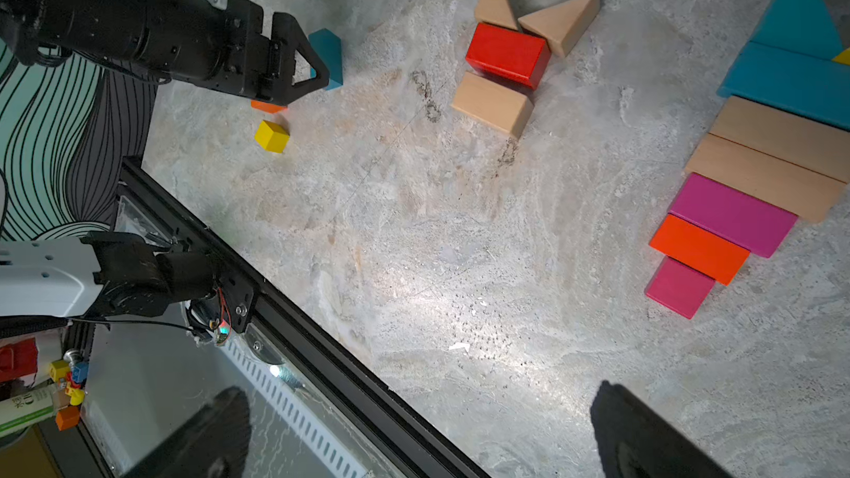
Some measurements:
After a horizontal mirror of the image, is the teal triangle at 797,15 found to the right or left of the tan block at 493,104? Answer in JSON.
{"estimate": "left"}
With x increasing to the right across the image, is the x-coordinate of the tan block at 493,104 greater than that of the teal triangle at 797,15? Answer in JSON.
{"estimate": "no"}
